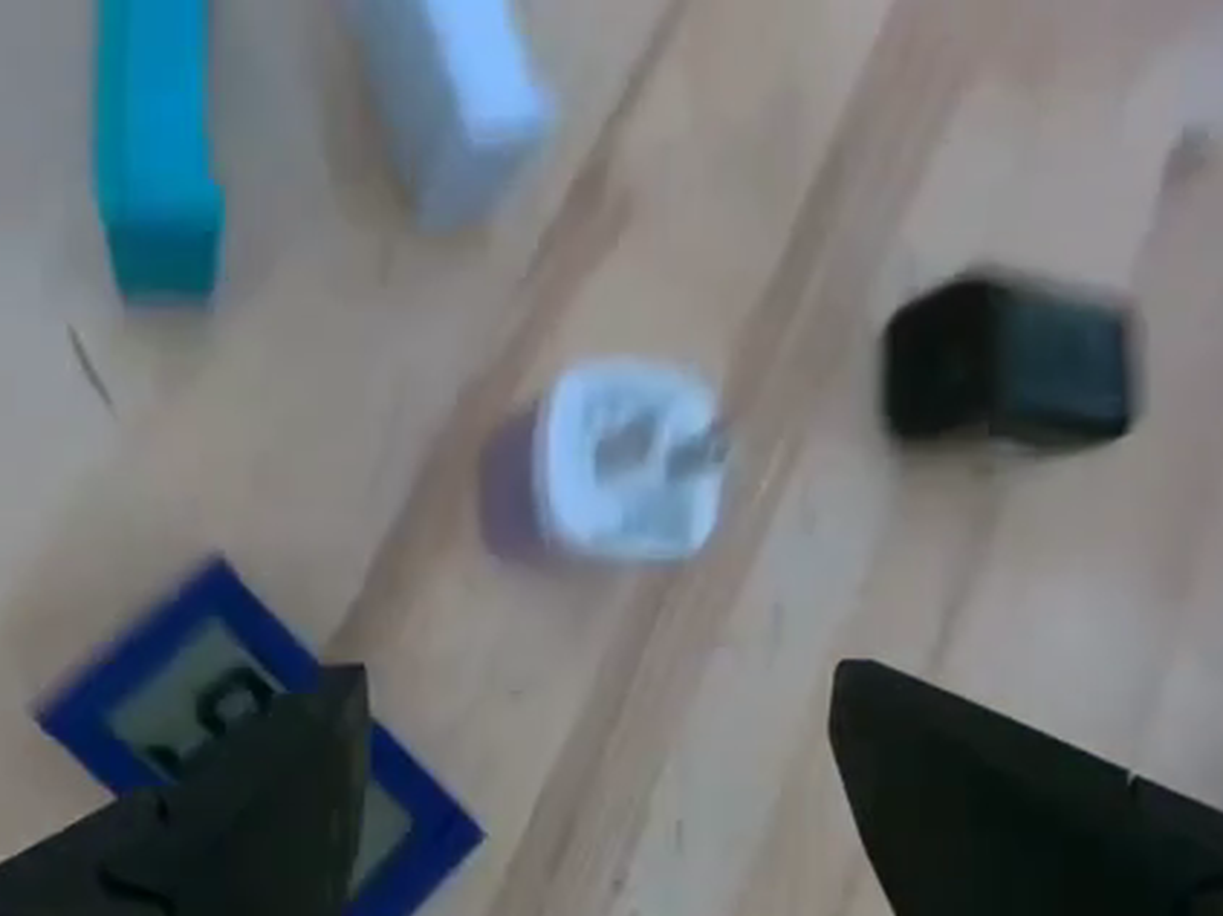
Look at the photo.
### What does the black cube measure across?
0.032 m

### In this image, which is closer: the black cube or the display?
The display

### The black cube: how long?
0.047 m

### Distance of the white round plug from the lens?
0.142 m

